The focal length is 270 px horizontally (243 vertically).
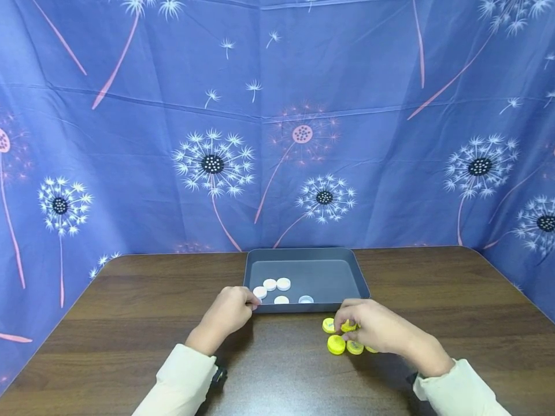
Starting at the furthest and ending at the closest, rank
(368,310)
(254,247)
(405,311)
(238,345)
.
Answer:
(254,247) → (405,311) → (238,345) → (368,310)

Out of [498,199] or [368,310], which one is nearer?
[368,310]

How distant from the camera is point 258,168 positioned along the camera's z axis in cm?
61.2

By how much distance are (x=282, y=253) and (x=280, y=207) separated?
14.6 cm

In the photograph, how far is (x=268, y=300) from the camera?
22.86 inches

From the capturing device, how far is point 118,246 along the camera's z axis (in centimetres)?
73.7

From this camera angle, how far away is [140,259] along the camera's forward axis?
0.736m

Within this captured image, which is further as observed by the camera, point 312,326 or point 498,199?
point 498,199

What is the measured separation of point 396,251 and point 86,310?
77.7 cm

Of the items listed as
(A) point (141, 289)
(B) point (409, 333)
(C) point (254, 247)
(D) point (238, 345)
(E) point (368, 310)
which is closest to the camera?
(B) point (409, 333)

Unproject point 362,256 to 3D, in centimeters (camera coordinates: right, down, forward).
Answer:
(23.3, 14.9, 73.5)

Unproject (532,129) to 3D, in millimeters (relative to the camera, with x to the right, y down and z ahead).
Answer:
(576, -197, 601)

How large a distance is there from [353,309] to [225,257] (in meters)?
0.392

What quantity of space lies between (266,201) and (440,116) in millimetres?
434

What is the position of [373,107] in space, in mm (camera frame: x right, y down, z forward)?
(193, -223, 538)

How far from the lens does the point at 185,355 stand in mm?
390

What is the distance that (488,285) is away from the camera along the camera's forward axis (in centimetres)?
63.5

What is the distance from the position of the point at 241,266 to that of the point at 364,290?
1.013ft

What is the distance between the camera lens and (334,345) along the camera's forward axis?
0.489m

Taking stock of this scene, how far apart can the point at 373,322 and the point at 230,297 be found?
9.25 inches

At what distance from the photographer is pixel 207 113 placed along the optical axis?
540mm

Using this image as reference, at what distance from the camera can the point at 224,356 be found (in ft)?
1.613

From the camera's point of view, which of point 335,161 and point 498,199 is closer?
point 335,161
